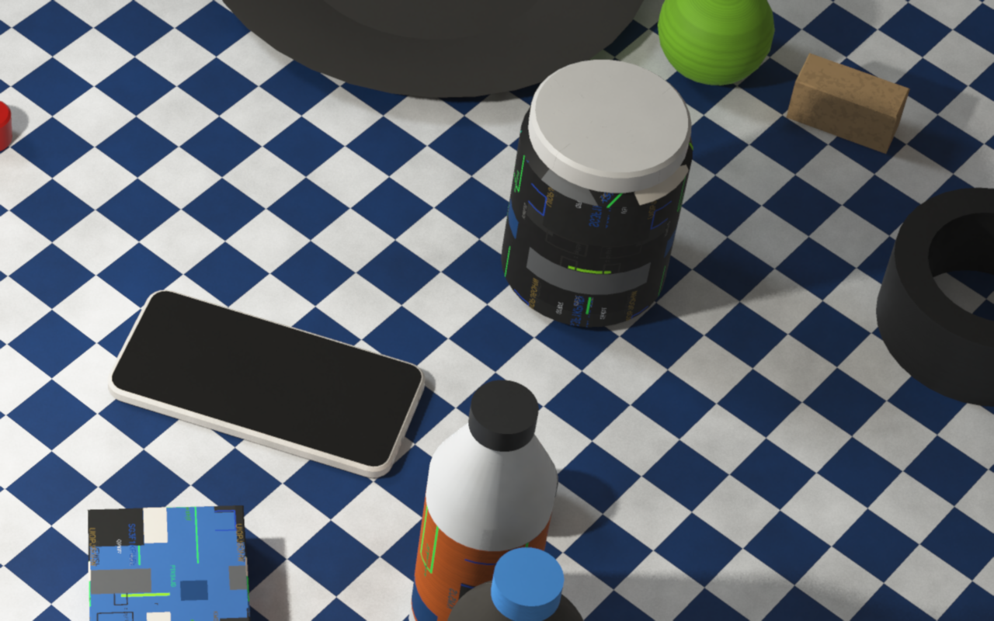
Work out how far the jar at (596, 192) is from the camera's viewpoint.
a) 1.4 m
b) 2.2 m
a) 1.4 m
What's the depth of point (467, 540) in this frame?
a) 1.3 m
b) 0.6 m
a) 1.3 m
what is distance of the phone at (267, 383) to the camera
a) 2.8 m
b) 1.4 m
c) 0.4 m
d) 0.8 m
b) 1.4 m
